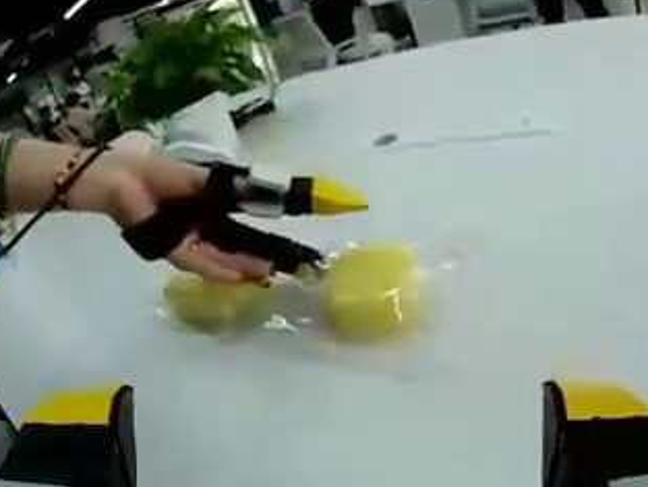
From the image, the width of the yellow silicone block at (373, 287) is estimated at 0.075 meters.
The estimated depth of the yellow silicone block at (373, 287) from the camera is 0.322 meters.
